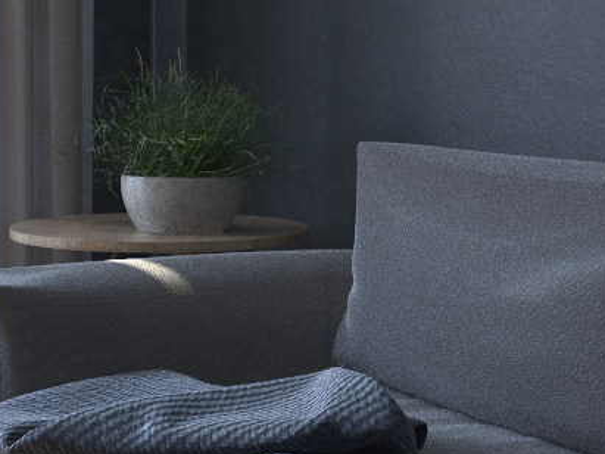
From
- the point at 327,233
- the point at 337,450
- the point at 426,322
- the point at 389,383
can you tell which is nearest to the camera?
the point at 337,450

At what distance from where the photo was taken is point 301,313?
216 centimetres

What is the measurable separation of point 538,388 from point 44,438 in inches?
24.6

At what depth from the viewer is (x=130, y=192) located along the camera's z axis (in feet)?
8.08

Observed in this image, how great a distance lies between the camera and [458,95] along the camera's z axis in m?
2.41

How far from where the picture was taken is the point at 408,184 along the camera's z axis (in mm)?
1983

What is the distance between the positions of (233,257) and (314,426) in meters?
0.71

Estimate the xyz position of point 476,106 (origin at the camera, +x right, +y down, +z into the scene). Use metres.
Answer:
(0.32, -0.22, 2.36)

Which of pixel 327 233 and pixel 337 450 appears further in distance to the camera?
pixel 327 233

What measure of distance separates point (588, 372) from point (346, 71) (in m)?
1.25

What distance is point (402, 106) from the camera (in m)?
2.56

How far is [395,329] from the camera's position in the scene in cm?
192

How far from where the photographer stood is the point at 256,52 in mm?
3026

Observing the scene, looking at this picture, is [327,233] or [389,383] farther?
[327,233]

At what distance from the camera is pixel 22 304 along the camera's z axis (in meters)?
1.95

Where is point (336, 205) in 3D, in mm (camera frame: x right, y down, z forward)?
(72, -45, 2770)

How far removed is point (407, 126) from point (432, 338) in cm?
79

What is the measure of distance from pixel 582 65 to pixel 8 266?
157 centimetres

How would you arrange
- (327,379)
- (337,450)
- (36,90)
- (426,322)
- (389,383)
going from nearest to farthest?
(337,450) < (327,379) < (426,322) < (389,383) < (36,90)

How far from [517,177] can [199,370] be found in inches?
23.4

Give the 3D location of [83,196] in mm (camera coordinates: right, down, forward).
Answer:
(-539, -75, 3231)

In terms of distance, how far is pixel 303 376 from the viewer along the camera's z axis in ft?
5.67
